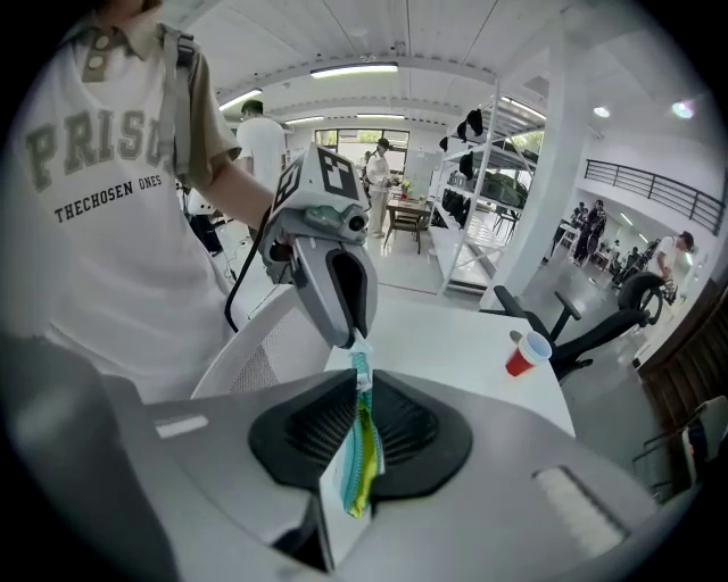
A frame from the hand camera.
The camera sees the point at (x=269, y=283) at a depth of 1.80 meters.
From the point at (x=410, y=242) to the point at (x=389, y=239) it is 0.36 meters.
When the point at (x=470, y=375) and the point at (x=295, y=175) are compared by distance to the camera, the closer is the point at (x=295, y=175).
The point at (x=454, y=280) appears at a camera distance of 1.70 meters.
